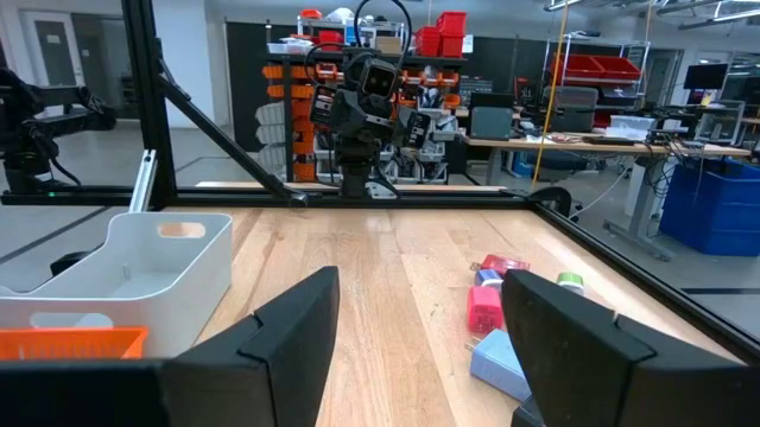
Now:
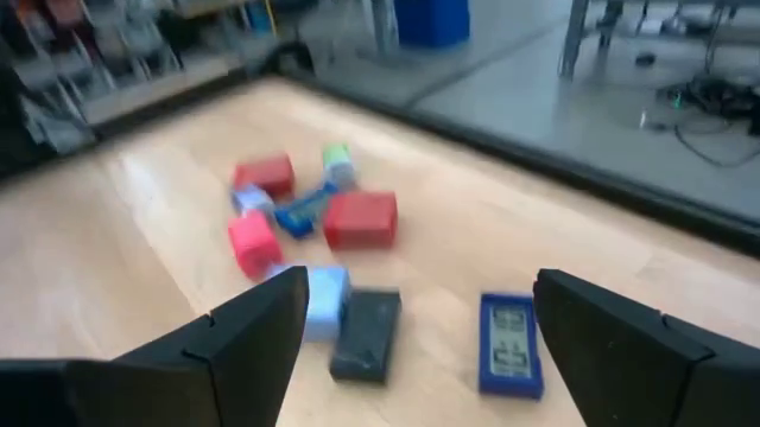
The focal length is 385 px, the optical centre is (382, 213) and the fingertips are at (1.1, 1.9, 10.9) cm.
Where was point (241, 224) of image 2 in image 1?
[479, 291]
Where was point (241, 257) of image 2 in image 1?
[472, 310]
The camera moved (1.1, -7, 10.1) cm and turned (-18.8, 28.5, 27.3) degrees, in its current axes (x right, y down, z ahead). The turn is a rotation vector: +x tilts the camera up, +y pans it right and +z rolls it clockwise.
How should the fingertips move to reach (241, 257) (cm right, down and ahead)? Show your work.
Same point in image 1: (472, 310)
Lens distortion: small
Corrected for the turn = (472, 310) rotated by (18.8, -28.5, -27.3) degrees = (286, 178)
Shift in y = 178 - 257 = -79 px
Pixels from centre = 178 - 213 = -35 px
Depth = (focal length * move down - pixels from centre * move ahead) / shift = (385 * (-7) - (-35) * 10.1) / (-79) = (-2695 - (-353.5)) / (-79) = -2341.5 / (-79) = 29.6 cm
Right of the camera = (x - centre x) * depth / focal length = (241 - 382) * 29.6 / 385 = -10.8 cm
Down from the camera = (y - centre y) * depth / focal length = (257 - 213) * 29.6 / 385 = 3.4 cm
From the fingertips = (right, down, depth) - fingertips = (-10.8, 3.4, 29.6) - (1.1, 1.9, 10.9) = (-11.9, 1.5, 18.7) cm
Between the fingers? no
